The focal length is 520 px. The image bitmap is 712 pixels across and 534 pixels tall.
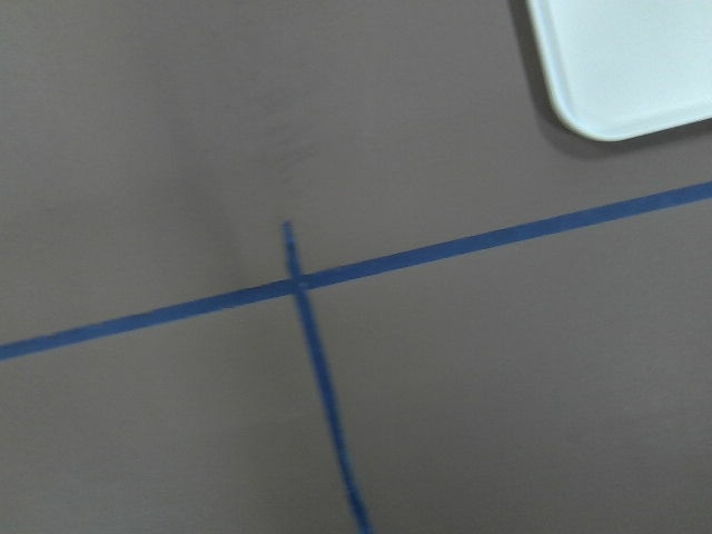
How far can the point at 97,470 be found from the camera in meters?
0.33

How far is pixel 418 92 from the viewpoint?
31.3 cm

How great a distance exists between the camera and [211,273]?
0.32 meters

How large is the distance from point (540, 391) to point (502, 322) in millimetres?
49

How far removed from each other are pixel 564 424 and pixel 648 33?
0.24m

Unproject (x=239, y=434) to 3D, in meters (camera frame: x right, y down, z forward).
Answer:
(-0.074, 0.105, 0.330)

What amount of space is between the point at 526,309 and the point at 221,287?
7.47 inches

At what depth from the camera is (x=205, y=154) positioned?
320 mm

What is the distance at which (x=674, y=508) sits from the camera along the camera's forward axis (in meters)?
0.32

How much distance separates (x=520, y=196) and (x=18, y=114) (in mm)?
316

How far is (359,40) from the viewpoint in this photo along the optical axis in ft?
1.03

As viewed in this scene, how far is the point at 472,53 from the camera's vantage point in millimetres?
311

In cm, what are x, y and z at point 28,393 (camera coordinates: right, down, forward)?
(-21.2, 8.0, 33.3)

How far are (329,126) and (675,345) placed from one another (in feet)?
0.82

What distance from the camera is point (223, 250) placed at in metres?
0.32

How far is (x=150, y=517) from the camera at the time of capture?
33.5 centimetres

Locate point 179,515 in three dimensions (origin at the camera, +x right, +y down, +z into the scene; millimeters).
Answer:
(-114, 159, 334)

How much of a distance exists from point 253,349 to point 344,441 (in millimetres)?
82
